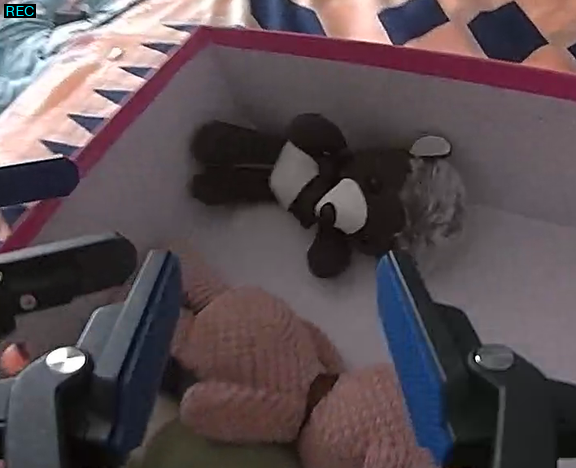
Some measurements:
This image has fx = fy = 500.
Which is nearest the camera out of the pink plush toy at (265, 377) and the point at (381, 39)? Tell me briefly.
The pink plush toy at (265, 377) is nearer.
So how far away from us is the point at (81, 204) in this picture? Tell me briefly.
It's about 23.6 centimeters away.
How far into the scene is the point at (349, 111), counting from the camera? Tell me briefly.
25.2 centimeters or so.
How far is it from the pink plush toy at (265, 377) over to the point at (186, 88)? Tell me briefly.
Somewhere around 16.5 centimeters.
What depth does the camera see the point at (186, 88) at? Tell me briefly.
Roughly 26.9 centimeters.
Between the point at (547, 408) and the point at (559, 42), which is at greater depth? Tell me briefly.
The point at (559, 42) is the more distant one.
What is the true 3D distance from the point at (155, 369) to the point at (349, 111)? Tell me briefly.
Estimated: 19.2 centimeters.
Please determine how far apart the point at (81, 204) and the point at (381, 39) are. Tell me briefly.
Estimated: 26.0 centimeters.
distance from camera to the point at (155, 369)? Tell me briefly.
9.3 centimeters from the camera.
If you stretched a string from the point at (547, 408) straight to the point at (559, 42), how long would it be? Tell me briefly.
Around 32.7 centimeters, point to point.
